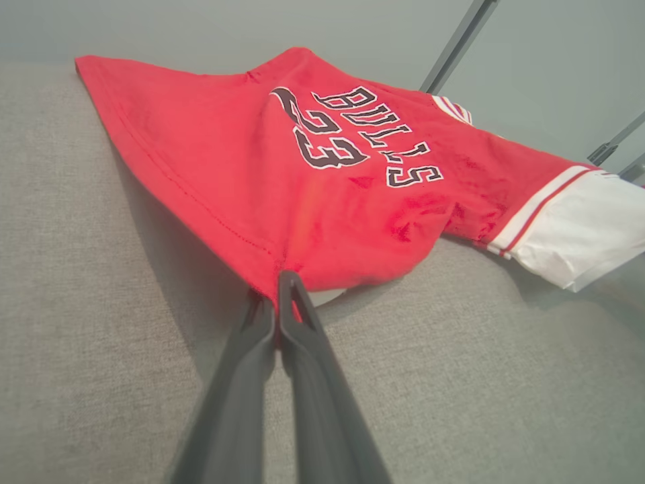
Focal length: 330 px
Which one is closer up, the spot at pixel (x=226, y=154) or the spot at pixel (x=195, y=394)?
the spot at pixel (x=195, y=394)
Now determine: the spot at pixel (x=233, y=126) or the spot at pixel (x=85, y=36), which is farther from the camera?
the spot at pixel (x=85, y=36)
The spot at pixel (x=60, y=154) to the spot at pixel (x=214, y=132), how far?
approximately 9.6 cm
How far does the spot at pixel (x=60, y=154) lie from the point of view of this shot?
approximately 18.2 cm
